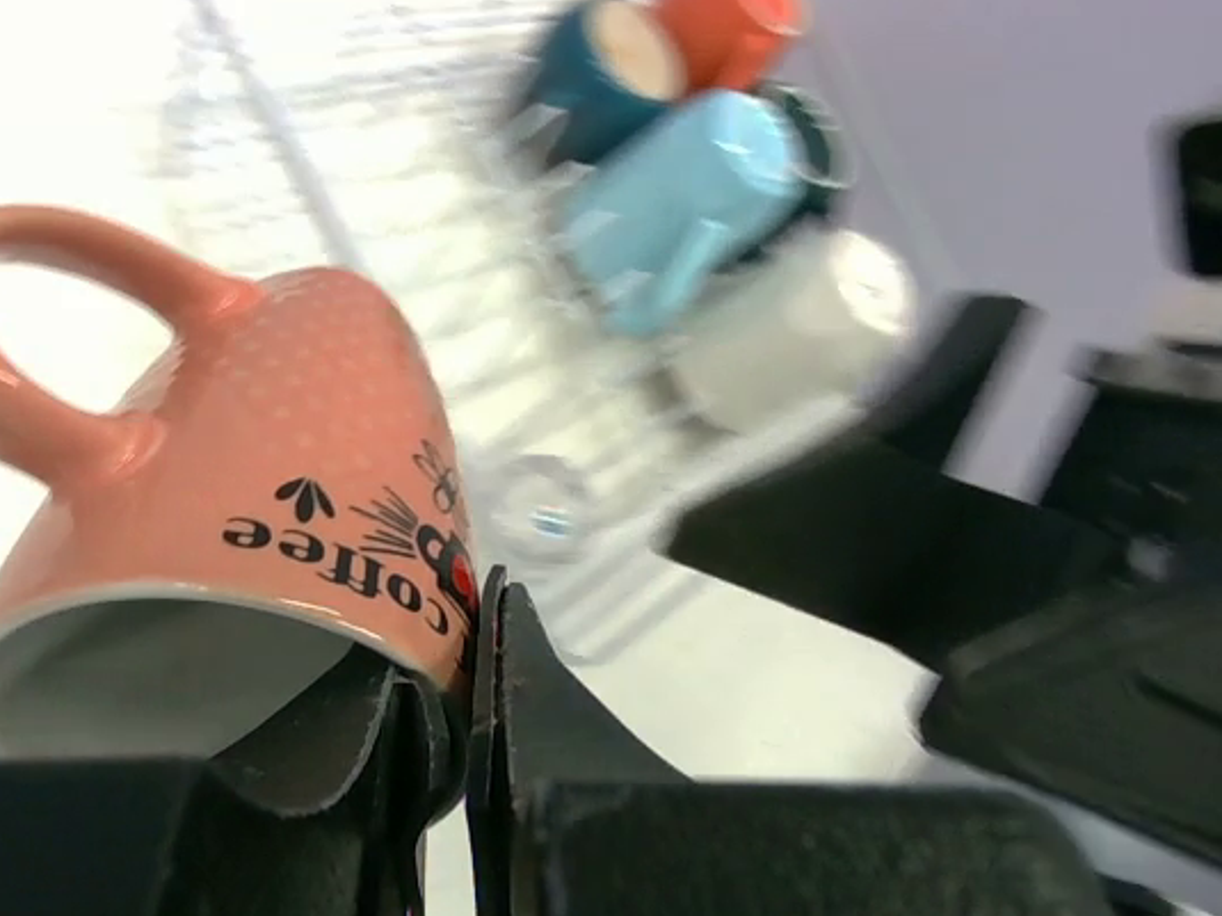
Question: How wide should I open the fingers to get around the white cup near (818, 318)?
Answer: 8.1cm

Question: The white cup near (818, 318) length?
Answer: 13.3cm

Question: In three-dimensional space, how far apart are the dark cup near (606, 78) and the white cup near (818, 318)?
Answer: 16.6cm

Question: To grasp the dark cup near (606, 78), what opening width is needed?
Answer: 6.9cm

Question: In the real world, how long is the dark cup near (606, 78)?
Answer: 10.1cm

